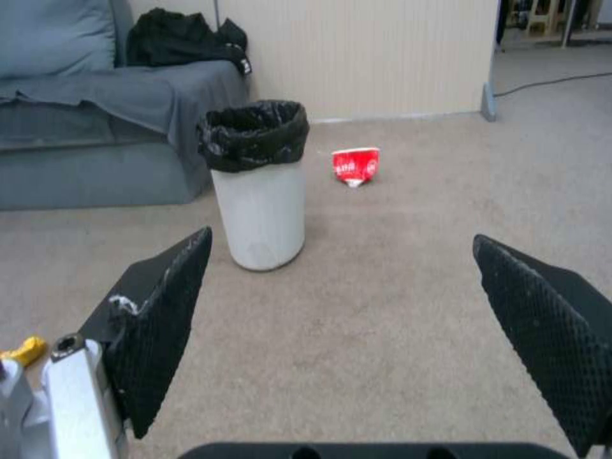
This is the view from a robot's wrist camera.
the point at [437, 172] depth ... 103.9 cm
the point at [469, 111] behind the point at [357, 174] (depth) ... 49.8 cm
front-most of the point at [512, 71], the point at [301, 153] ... the point at [301, 153]
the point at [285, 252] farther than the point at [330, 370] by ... 20.7 cm
